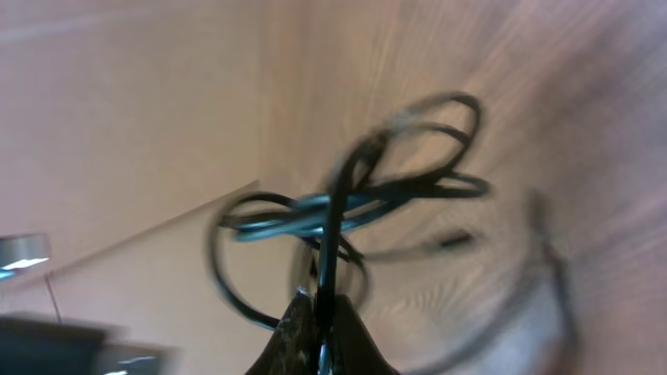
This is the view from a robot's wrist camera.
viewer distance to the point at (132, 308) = 0.968 m
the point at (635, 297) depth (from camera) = 0.284 m
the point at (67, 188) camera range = 0.662 m
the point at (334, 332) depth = 0.071 m
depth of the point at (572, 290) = 0.331 m
